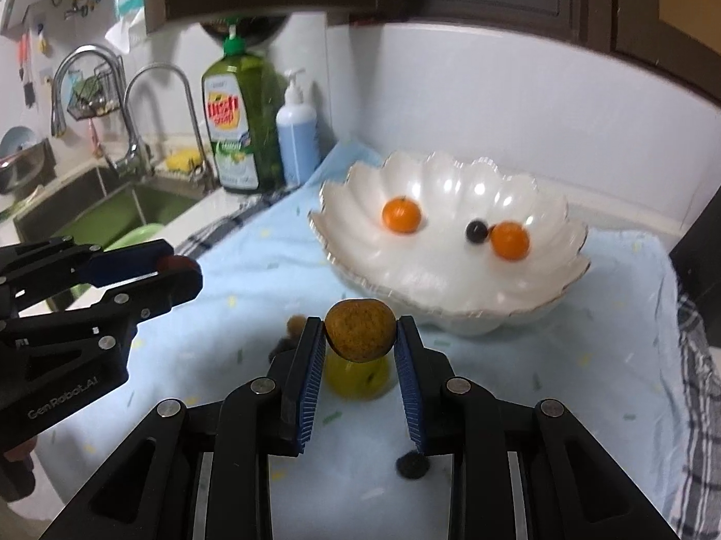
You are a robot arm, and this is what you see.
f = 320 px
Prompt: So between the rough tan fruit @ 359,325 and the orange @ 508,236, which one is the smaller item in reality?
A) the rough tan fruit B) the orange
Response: A

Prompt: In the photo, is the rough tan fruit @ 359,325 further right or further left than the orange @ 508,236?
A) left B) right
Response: A

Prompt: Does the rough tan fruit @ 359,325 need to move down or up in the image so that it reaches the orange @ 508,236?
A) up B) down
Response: A

